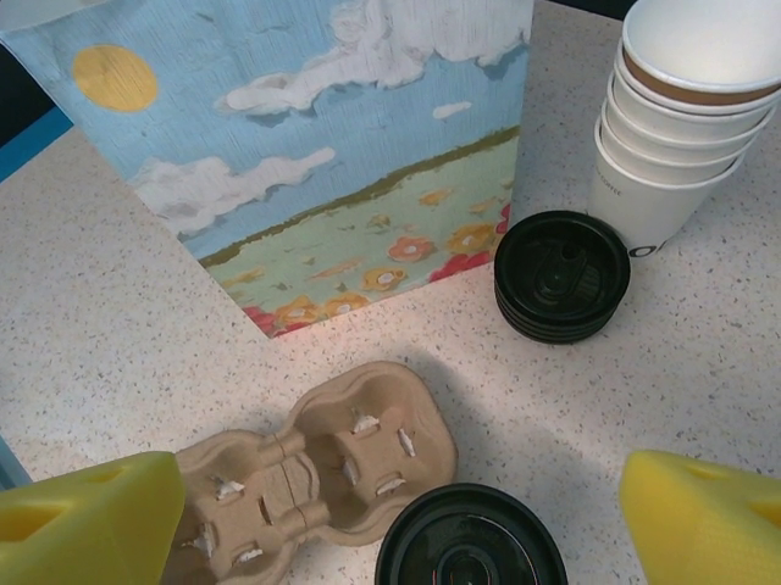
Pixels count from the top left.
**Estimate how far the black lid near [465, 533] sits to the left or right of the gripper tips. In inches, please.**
right: 1.3

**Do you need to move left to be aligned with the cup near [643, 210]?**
no

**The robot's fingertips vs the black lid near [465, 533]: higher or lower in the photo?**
higher

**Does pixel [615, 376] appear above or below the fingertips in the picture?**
above

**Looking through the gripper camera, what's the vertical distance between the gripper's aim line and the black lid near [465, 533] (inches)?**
down: 4.9

